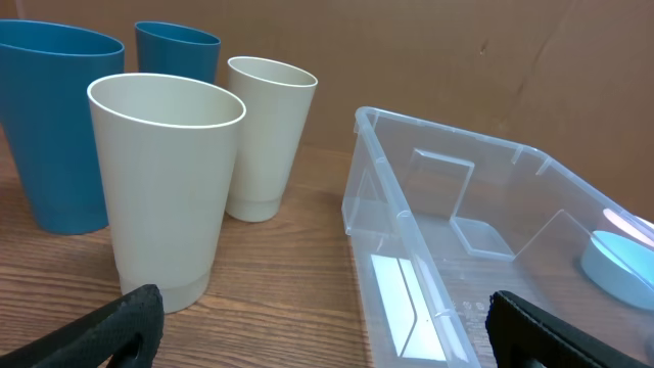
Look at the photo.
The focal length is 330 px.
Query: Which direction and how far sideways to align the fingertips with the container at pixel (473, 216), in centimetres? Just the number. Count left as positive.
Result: -21
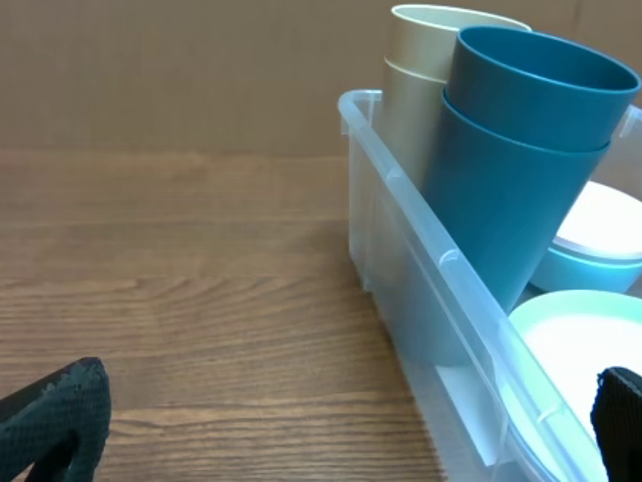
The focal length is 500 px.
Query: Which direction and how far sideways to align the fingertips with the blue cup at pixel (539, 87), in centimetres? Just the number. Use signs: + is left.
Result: -8
